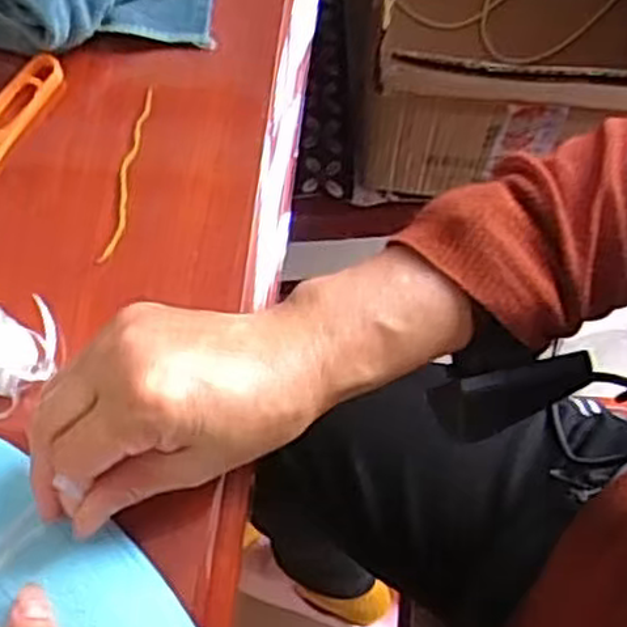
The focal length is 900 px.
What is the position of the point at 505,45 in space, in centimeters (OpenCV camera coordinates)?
(16.8, -23.3, 82.3)

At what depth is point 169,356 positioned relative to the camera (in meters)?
0.34

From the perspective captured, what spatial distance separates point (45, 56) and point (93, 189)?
8.1 centimetres

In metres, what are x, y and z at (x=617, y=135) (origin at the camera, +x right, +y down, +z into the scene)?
(0.128, -0.074, 0.393)

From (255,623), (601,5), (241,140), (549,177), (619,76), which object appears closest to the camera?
(549,177)

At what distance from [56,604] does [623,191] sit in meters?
0.29

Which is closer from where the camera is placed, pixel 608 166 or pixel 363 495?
pixel 608 166

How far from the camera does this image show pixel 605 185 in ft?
1.26

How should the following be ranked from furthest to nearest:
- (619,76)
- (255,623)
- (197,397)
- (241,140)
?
(255,623) → (619,76) → (241,140) → (197,397)

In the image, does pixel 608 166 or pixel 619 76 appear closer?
pixel 608 166

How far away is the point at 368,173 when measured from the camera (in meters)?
0.75

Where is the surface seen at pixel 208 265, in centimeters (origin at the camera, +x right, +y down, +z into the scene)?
(-5.2, -2.3, 44.7)

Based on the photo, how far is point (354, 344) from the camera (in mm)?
369

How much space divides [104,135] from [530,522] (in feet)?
1.06

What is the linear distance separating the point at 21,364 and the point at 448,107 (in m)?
0.37

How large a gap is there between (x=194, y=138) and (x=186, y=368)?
17.8 centimetres

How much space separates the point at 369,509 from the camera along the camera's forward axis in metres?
0.61

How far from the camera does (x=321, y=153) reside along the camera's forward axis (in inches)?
30.68

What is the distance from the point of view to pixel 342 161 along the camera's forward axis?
30.84 inches

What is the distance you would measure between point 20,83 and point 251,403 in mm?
247

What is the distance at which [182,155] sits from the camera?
475 mm

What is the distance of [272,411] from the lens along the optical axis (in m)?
0.35

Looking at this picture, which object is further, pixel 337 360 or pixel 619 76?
pixel 619 76
